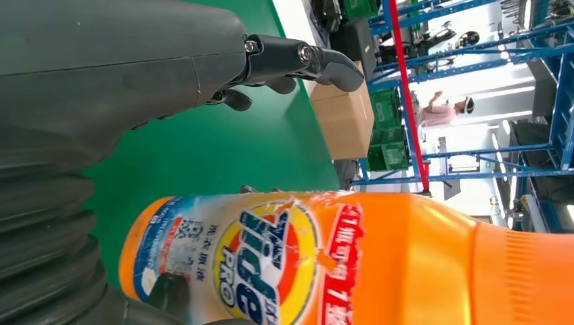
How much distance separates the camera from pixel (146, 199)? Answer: The camera is 39.6 centimeters from pixel (146, 199).
